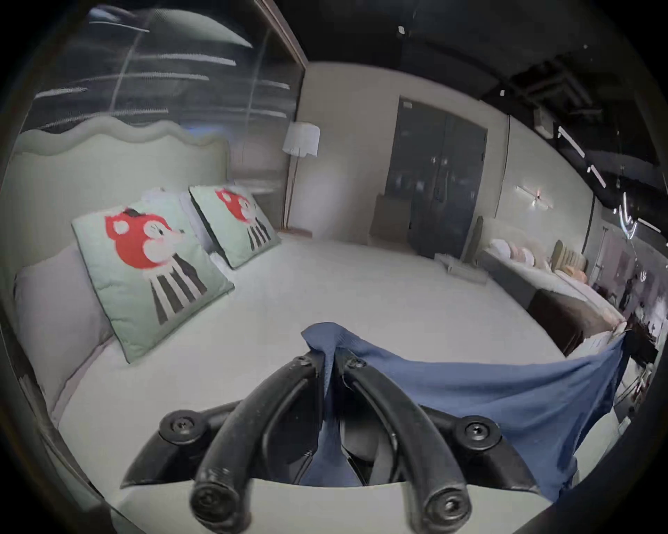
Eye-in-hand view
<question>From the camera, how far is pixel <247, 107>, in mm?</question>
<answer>1204 millimetres.</answer>
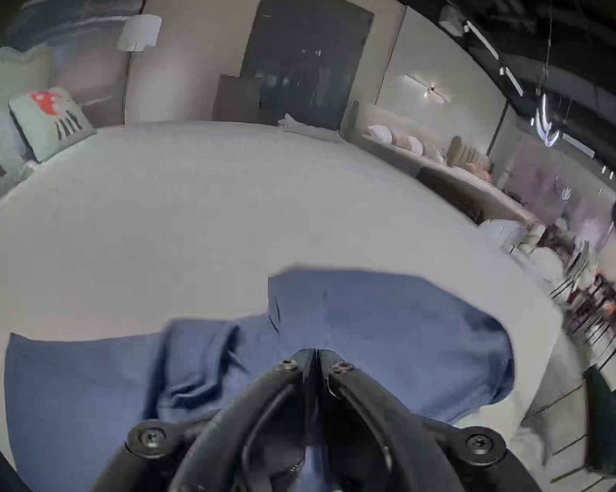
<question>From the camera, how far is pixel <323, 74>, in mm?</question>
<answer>2290 millimetres.</answer>
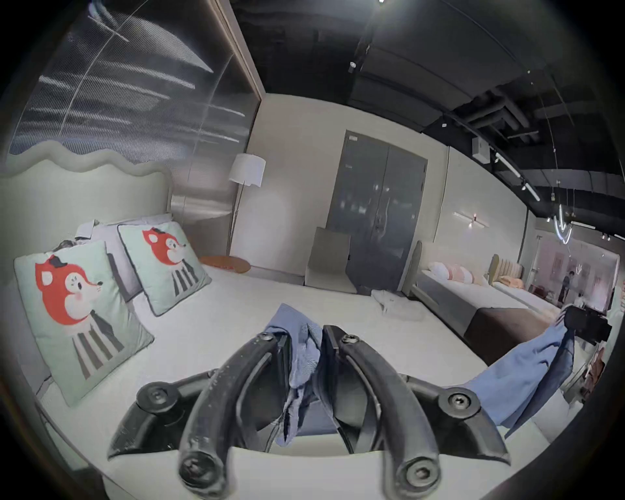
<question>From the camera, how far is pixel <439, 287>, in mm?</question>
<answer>2058 millimetres.</answer>
